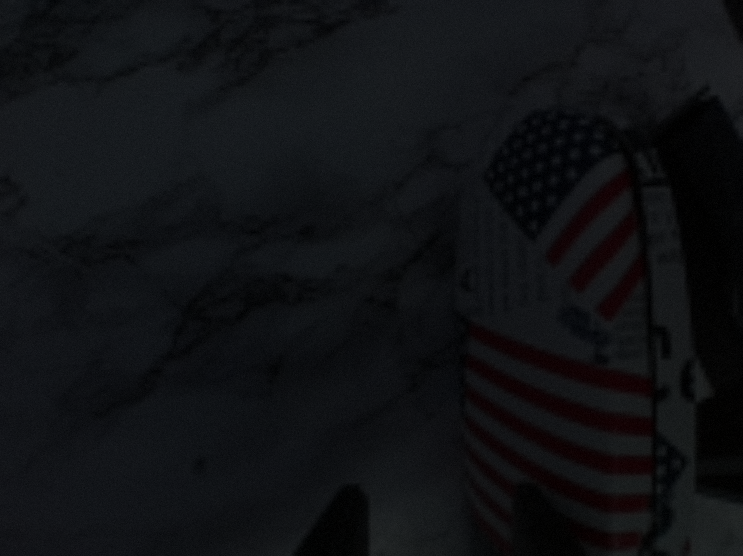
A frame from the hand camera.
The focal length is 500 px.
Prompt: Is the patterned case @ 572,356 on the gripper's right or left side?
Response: right

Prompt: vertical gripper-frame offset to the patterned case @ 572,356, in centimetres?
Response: 3 centimetres up

